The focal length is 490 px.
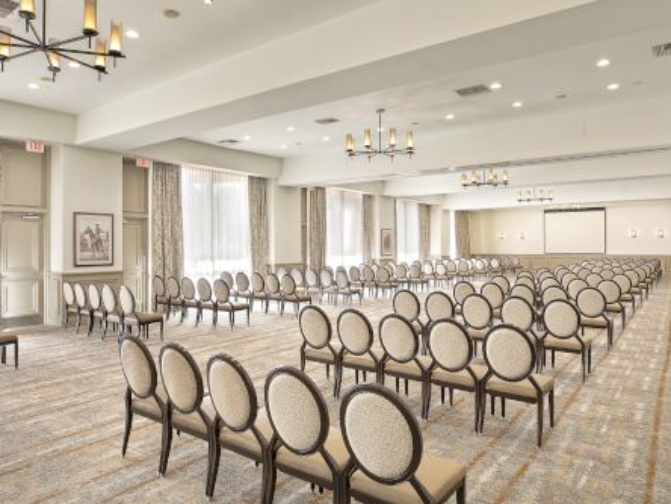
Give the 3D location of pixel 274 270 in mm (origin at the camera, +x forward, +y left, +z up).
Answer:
(13430, 1683, -492)

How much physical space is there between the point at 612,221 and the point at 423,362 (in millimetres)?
21446

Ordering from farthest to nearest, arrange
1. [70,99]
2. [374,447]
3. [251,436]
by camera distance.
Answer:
[70,99], [251,436], [374,447]

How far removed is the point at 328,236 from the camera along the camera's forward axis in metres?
15.9

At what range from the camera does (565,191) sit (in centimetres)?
2017

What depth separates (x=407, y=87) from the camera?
7.33 metres

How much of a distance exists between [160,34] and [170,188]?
19.2ft

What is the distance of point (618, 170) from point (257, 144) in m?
8.70

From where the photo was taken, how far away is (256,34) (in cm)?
536

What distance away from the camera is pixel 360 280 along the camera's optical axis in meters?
13.2

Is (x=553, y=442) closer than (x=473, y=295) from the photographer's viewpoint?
Yes

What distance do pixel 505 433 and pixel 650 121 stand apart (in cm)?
719

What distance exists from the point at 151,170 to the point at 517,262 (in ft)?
57.9

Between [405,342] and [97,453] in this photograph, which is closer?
[97,453]

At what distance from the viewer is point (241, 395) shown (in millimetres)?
2562

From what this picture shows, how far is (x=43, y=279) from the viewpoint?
29.5ft

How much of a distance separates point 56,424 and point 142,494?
1614 mm

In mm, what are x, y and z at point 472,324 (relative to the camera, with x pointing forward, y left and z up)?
(6116, -1663, -883)

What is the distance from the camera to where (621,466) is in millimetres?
3342

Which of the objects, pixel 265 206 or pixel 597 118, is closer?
pixel 597 118

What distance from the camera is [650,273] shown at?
1474 centimetres

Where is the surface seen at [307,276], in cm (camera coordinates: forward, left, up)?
(1202, 69, -59)

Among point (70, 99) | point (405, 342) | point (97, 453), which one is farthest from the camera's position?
point (70, 99)
